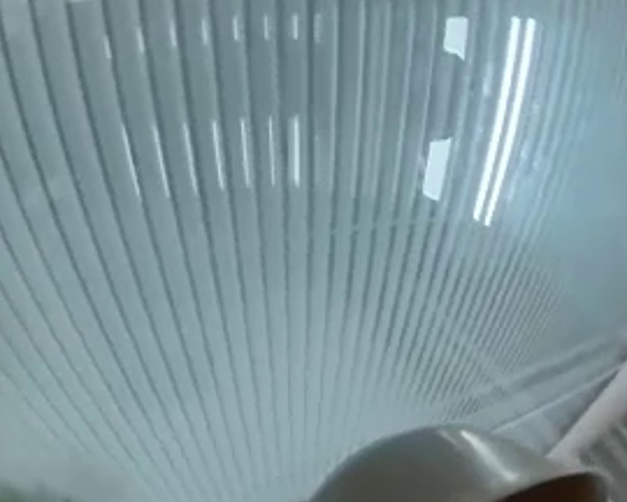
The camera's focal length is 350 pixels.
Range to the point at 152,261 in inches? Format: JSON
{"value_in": 11.0}
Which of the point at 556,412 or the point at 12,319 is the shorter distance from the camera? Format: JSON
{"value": "point at 12,319"}
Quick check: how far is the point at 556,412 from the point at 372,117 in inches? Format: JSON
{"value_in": 41.5}
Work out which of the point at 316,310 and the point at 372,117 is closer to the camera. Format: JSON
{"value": "point at 372,117"}
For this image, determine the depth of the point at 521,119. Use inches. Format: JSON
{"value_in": 13.7}
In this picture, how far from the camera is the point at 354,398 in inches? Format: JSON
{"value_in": 18.0}
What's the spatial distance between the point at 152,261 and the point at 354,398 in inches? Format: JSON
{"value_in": 13.0}
